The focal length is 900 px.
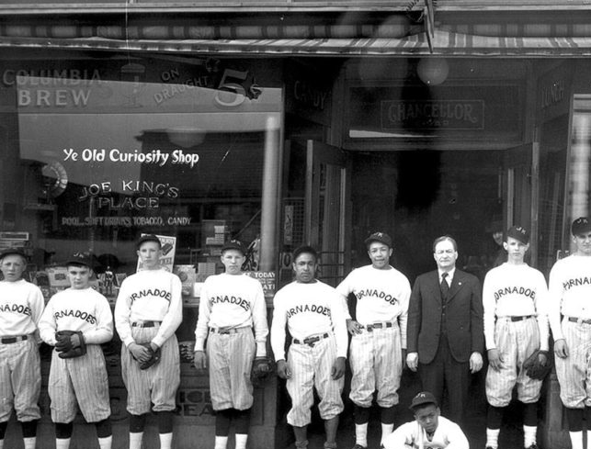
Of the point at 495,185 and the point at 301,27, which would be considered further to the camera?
the point at 495,185

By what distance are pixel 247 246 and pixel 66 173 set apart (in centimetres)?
182

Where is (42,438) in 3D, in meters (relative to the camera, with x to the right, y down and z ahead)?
(-2.20, 1.87, 8.00)

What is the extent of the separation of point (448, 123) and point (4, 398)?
4.99m

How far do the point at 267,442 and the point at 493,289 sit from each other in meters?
2.34

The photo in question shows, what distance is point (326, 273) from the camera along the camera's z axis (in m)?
9.14

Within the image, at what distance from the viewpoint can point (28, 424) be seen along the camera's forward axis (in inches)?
305

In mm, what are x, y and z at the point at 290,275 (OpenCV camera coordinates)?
(-41, 478, 8495)

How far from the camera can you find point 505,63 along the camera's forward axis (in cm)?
894

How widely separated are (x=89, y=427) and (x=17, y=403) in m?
0.65

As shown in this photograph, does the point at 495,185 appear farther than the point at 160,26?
Yes

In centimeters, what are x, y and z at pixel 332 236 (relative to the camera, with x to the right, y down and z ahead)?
(38, 12, 928)

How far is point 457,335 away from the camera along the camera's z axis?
7.41 meters

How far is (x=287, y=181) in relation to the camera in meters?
8.39

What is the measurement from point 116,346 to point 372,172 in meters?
3.39

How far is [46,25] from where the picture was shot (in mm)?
8339

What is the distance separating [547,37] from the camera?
7540mm

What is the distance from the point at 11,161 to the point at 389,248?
12.0 ft

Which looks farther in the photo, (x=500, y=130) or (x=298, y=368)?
(x=500, y=130)

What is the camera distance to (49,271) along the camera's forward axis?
27.8ft

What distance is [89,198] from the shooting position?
27.7 feet
